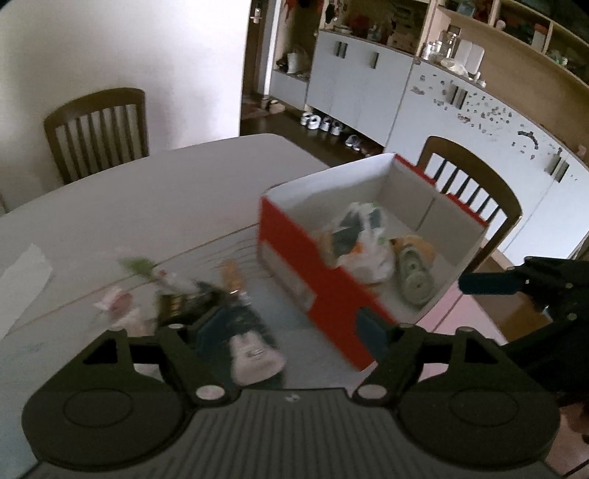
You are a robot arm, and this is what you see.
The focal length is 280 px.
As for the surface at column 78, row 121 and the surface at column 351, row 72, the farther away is the surface at column 351, row 72.
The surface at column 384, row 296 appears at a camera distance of 363 mm.
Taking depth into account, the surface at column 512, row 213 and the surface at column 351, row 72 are 1876 mm apart.
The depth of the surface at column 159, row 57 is 849 mm.
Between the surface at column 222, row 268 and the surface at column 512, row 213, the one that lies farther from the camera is the surface at column 512, row 213.
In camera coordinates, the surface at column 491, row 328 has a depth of 346 mm.
